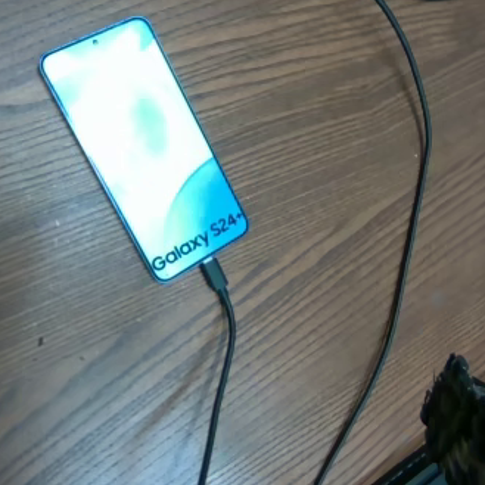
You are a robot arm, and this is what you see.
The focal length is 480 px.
Prompt: how wide is the phone, more than 0.03 meters?
A. Yes
B. No
Response: A.

Prompt: What depth does the camera see the phone at?
A. 1.008 meters
B. 0.294 meters
C. 1.866 meters
D. 0.544 meters
Response: B.

Prompt: Can you estimate how long the phone is?
A. 0.315 meters
B. 0.632 meters
C. 1.270 meters
D. 0.157 meters
Response: D.

